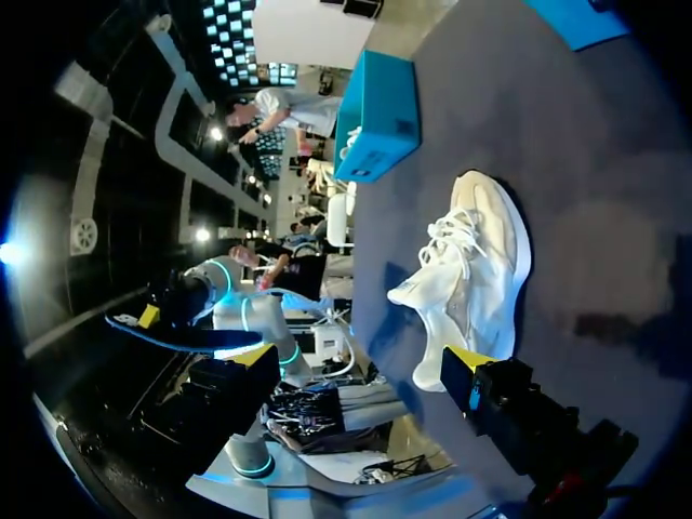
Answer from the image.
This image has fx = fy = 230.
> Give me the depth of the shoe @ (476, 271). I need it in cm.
21.5 cm
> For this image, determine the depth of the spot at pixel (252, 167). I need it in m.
6.648 m
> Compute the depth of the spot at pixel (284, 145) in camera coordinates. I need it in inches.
261.0 in
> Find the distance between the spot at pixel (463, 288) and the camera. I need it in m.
0.209 m
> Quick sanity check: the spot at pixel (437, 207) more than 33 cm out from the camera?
yes
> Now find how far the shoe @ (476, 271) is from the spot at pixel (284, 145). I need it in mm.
8071 mm
